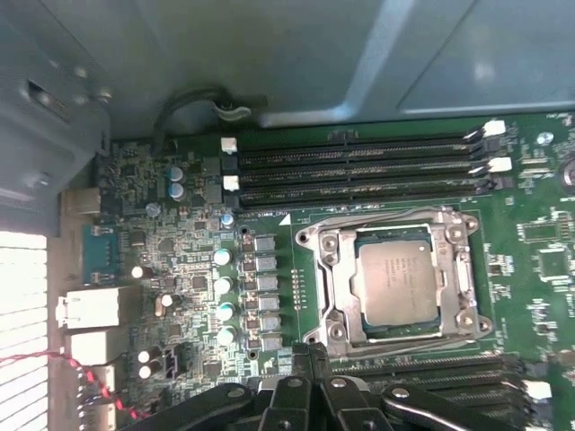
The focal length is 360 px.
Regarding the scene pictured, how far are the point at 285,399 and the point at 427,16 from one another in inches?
5.11

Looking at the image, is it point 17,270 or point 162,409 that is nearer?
point 17,270

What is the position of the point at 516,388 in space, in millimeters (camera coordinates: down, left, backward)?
(87, -117, -180)

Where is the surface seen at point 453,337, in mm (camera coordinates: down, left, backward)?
(63, -88, -188)

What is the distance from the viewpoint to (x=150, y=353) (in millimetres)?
177

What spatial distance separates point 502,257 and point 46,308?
9.07 inches

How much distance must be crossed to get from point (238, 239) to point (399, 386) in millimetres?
116

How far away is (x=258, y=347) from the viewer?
0.188 m

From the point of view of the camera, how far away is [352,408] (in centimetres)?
9.0

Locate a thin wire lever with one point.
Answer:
[386, 215]

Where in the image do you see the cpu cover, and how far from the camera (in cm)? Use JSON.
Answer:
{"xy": [331, 274], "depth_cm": 18.9}

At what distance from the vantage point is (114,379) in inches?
6.76

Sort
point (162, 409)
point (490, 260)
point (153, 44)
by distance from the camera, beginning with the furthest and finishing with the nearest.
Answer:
1. point (490, 260)
2. point (162, 409)
3. point (153, 44)

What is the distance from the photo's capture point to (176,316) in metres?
0.190

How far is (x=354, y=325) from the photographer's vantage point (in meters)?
0.184

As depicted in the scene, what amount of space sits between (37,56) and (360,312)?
173mm

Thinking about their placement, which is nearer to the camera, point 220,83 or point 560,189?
point 220,83

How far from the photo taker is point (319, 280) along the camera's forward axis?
18.8 cm

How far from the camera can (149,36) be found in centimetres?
12.3
